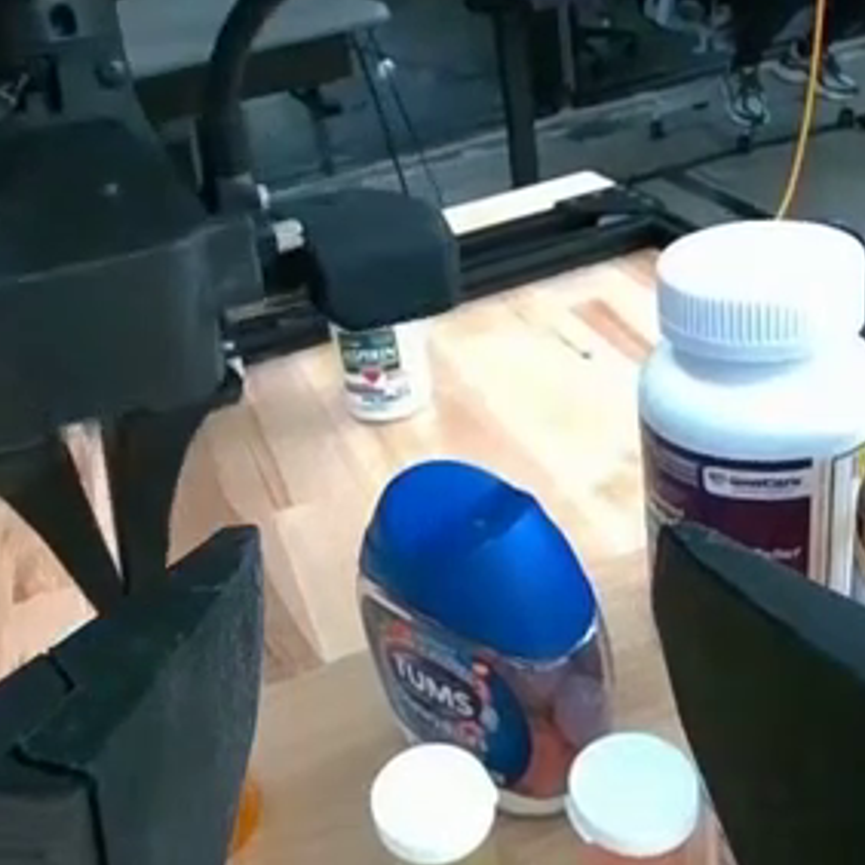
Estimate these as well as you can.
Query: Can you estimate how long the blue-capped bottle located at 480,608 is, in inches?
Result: 3.7 inches
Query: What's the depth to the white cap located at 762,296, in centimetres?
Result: 23.5 centimetres
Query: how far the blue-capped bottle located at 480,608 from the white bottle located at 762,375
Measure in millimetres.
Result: 89 millimetres
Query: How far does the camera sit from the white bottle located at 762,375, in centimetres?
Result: 24.2 centimetres
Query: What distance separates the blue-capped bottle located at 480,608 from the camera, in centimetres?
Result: 23.1 centimetres
